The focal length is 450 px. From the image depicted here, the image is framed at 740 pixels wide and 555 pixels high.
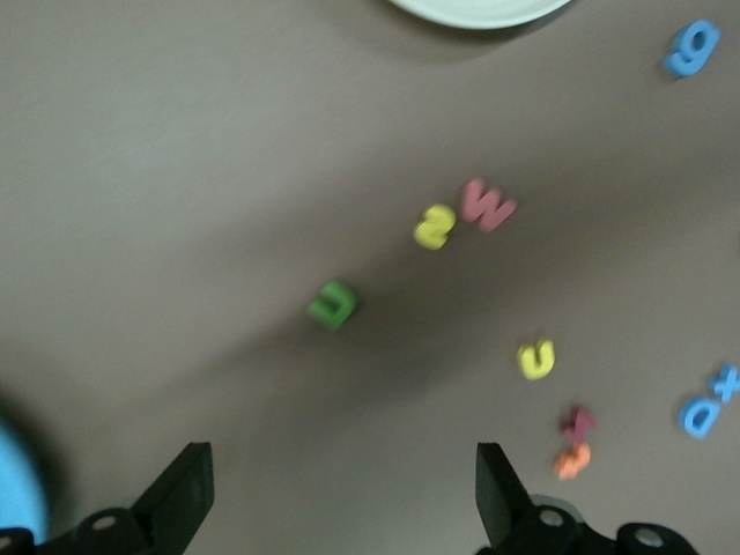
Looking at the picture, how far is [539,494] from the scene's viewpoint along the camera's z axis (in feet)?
1.203

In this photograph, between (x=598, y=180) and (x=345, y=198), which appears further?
(x=598, y=180)

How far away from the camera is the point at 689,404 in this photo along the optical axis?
1.221 feet

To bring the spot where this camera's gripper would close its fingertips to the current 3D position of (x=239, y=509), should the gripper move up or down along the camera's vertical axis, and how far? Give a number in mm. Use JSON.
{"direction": "down", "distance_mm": 100}

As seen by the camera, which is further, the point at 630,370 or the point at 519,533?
the point at 630,370

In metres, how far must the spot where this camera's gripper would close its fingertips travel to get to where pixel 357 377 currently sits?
0.146

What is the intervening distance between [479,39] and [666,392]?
0.311 m

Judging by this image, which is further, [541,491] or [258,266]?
[541,491]

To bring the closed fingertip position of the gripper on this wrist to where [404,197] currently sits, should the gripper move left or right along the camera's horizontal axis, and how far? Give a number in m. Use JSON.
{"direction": "right", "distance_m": 0.030}

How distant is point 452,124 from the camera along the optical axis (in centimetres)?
28.0

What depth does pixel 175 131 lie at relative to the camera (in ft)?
0.826

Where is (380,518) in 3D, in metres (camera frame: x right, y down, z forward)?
(0.006, 0.181, 0.343)

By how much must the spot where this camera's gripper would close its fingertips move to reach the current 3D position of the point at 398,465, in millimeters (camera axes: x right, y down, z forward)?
(29, 74, 170)

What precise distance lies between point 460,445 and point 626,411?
0.143 m

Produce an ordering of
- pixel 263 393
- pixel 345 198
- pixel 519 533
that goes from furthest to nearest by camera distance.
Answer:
1. pixel 263 393
2. pixel 345 198
3. pixel 519 533

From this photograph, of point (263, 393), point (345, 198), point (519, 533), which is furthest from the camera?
point (263, 393)

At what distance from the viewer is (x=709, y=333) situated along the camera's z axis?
35.9cm

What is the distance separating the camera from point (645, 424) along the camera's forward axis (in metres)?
0.370

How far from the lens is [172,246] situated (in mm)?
267

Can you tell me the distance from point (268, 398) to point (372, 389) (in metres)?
0.071

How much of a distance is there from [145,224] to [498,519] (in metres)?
0.239

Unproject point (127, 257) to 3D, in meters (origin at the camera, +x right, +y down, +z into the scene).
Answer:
(-0.145, -0.015, 0.263)

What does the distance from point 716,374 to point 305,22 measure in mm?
411

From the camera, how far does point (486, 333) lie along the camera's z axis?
0.321 metres

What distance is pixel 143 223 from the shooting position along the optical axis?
0.855ft

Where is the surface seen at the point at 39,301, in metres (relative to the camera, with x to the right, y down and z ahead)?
(-0.195, 0.011, 0.260)

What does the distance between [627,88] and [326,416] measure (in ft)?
0.988
